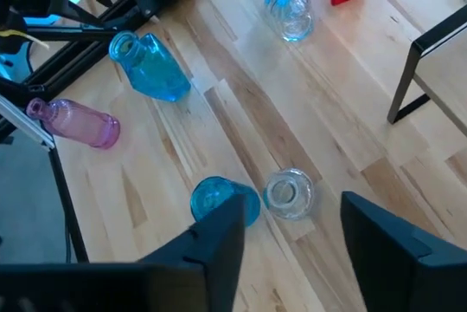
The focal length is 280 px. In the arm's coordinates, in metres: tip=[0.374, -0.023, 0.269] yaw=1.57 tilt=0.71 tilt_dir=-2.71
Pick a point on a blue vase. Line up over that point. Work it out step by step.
Blue vase: pixel (156, 77)
Spot straight below the gripper: (349, 224)
Error right in the image: about -0.252 m
Error up in the image: about 0.210 m
Image right, in the arm's axes = (cos(yaw), sin(yaw)) = (cos(1.57), sin(1.57)) = (0.001, 1.000)
Image up, in the arm's axes = (-sin(yaw), cos(yaw)) = (-1.000, 0.001)
Move = error right * image right + error up * image up = -0.252 * (0.001, 1.000) + 0.210 * (-1.000, 0.001) = (-0.210, -0.252) m
Target = tip + move = (0.374, -0.023) + (-0.210, -0.252) = (0.164, -0.275) m
Distance to move = sqrt((-0.210)^2 + (-0.252)^2) = 0.328 m
Lined up before moving (within 0.02 m)? 0.328 >= 0.02, so no
